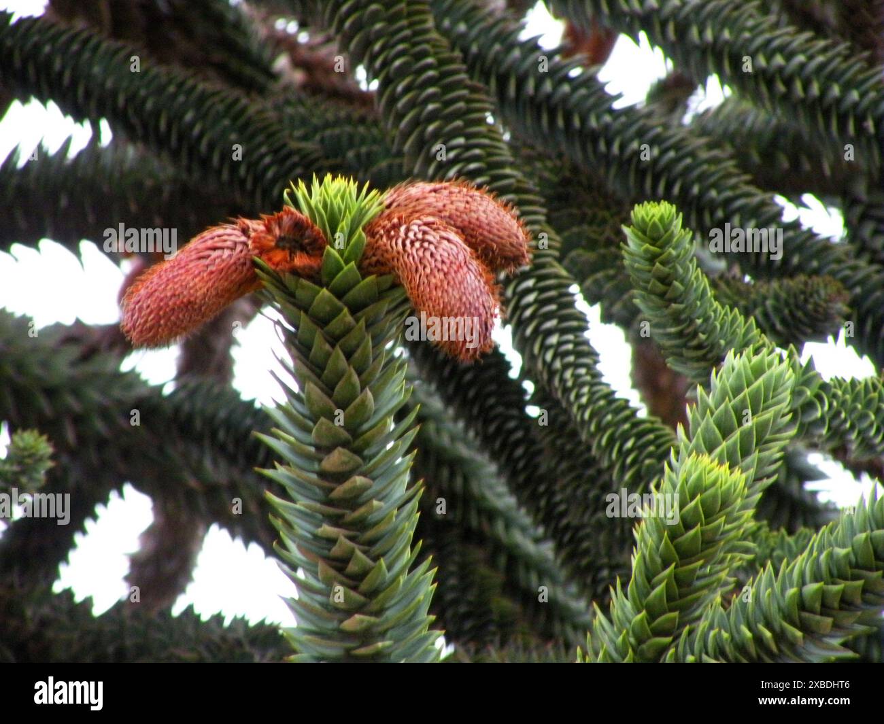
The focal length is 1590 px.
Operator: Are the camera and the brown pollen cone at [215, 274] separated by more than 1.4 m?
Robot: No.
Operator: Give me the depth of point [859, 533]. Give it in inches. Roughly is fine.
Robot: 31 in.
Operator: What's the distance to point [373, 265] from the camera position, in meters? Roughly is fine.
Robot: 0.81 m.
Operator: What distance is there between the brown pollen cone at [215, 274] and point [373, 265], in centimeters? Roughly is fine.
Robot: 8 cm.
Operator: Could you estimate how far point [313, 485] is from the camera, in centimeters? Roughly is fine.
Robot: 83 cm.
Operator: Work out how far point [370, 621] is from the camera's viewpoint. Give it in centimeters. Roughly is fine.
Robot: 81 cm.
